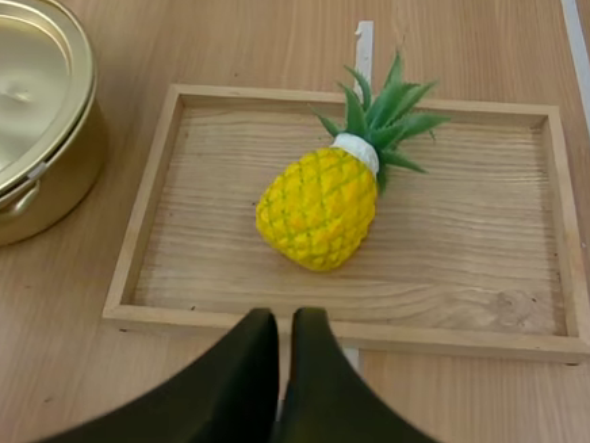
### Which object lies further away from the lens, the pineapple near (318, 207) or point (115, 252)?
Point (115, 252).

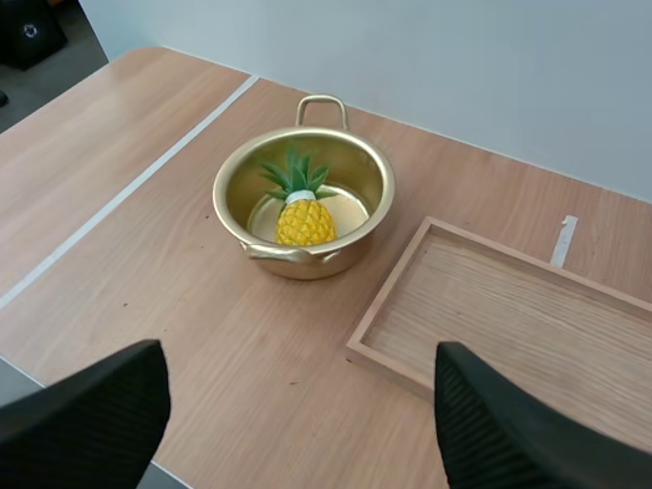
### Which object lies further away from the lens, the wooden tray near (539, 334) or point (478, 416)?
The wooden tray near (539, 334).

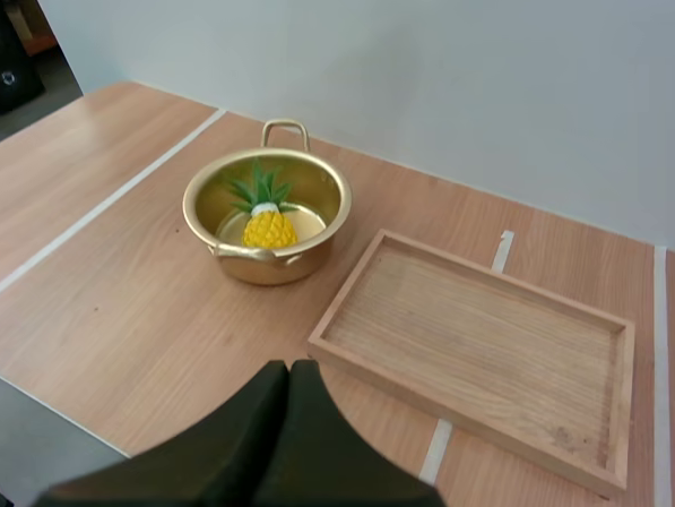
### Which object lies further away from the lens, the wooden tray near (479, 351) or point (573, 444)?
The wooden tray near (479, 351).

